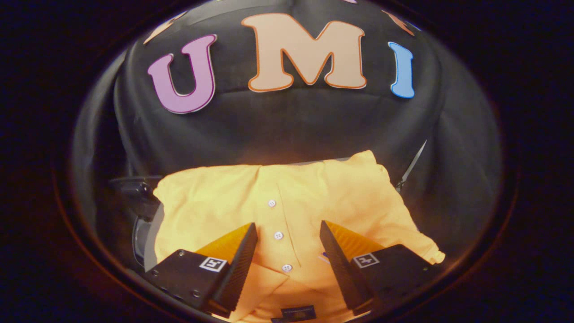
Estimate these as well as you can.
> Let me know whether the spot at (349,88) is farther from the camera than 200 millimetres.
yes
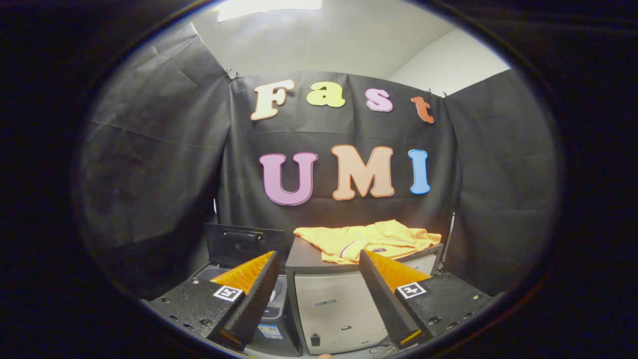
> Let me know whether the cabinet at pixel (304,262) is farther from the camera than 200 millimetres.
yes
